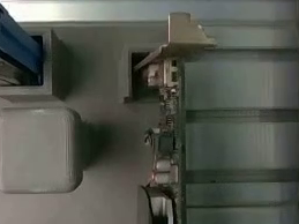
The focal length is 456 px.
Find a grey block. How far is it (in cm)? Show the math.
Location: (38, 149)
Endpoints: (35, 108), (38, 193)
Size in pixels = sqrt((38 - 35)^2 + (193 - 108)^2) = 85 px
True size: about 2.8 cm
Distance from the camera = focal length * true size / size in pixels = 456 * 2.8 / 85 = 15.0 cm
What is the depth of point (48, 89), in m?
0.250
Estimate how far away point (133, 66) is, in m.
0.255
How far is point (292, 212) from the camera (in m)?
0.299
